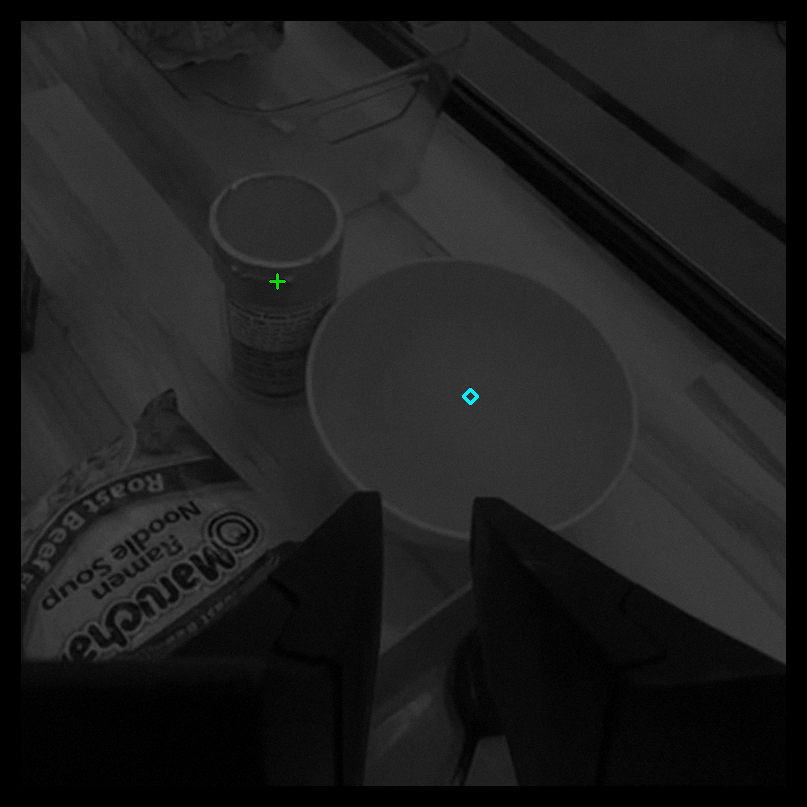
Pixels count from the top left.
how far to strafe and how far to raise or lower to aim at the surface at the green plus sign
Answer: left: 1.9 inches and up: 0.1 inches
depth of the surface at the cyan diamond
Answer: 14.7 inches
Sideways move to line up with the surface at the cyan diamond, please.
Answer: right: 1.8 inches
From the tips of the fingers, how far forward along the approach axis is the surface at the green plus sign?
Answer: 7.6 inches
